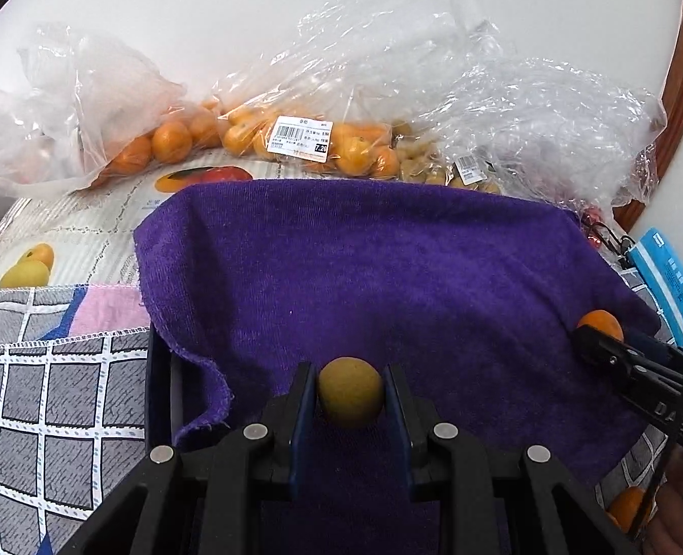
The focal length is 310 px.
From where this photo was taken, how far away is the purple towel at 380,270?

18.7cm

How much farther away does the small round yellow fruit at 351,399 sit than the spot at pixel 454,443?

3.7cm

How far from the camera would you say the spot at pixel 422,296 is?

17.9cm

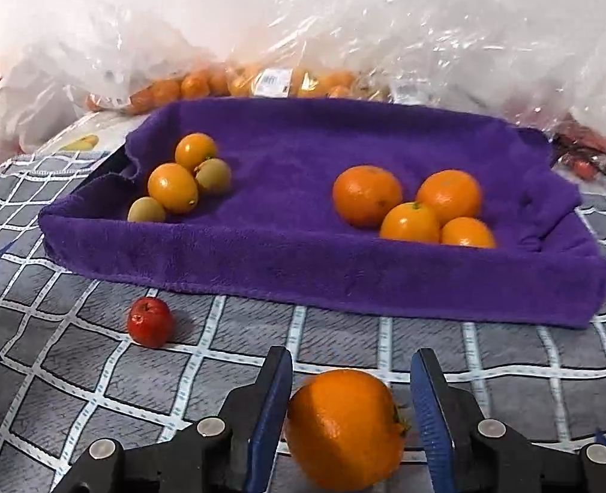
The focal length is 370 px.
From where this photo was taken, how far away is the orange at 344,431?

8.8cm

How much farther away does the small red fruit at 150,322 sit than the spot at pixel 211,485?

9.8cm

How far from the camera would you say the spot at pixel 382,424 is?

9.0cm

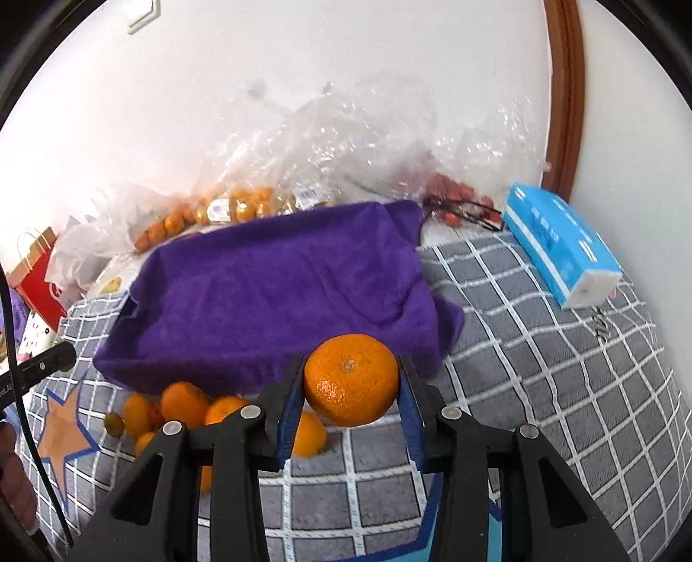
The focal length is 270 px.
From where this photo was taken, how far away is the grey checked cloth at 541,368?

16.5cm

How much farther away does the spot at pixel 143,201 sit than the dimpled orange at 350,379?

24.0cm

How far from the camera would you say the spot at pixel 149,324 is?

24.6cm

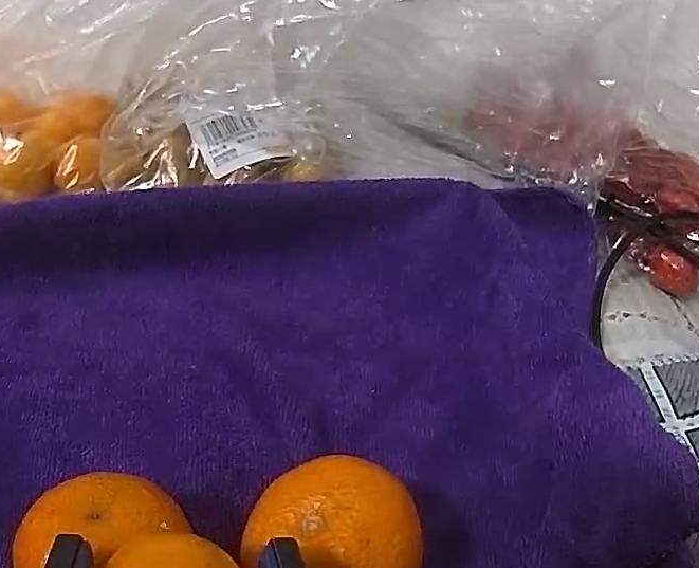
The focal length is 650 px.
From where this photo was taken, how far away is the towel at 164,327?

21.4cm

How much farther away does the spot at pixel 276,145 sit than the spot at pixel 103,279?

4.9cm

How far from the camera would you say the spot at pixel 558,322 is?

18.2cm

